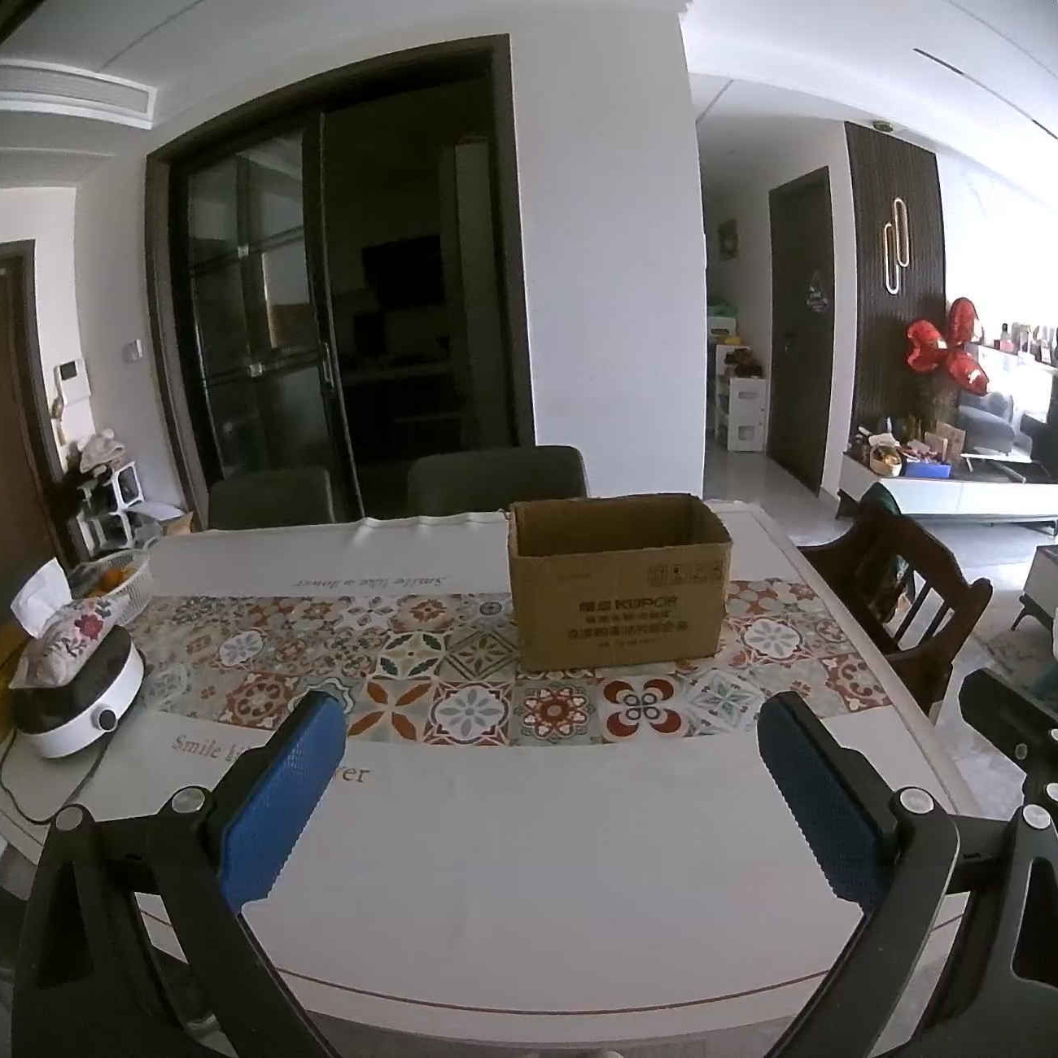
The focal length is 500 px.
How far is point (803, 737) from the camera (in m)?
0.087
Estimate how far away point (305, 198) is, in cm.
132.7
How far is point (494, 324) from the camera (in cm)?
161.0
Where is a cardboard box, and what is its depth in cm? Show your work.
Position in the image: (614, 582)
Edge pixels: (511, 587), (728, 575)
Size in the image = √((728 - 511)² + (587 - 575)²) = 217 px
Actual size ≈ 22.6 cm
Distance from the camera = focal length × actual size / size in the image = 500 × 22.6 / 217 = 52.1 cm
